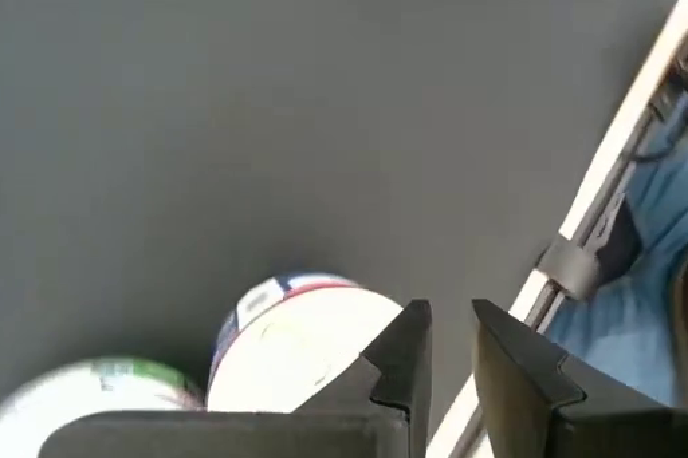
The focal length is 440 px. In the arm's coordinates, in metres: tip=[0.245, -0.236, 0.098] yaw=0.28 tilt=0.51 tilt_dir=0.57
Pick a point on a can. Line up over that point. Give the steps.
Can: at (298, 346)
Going straight down, the gripper lands at: (323, 247)
Gap right in the picture: about -0.024 m
Gap up in the picture: about -0.026 m
Picture right, in the arm's axes = (cos(yaw), sin(yaw)) = (cos(0.28), sin(0.28)) = (0.961, 0.276)
Picture up, in the arm's axes = (-sin(yaw), cos(yaw)) = (-0.276, 0.961)
Move = gap right * picture right + gap up * picture up = -0.024 * (0.961, 0.276) + (-0.026) * (-0.276, 0.961) = (-0.016, -0.032) m
Goal = tip + move = (0.245, -0.236) + (-0.016, -0.032) = (0.229, -0.268) m
Length of the move = sqrt((-0.016)^2 + (-0.032)^2) = 0.036 m
Already lined up (within 0.02 m)? 0.036 >= 0.02, so no
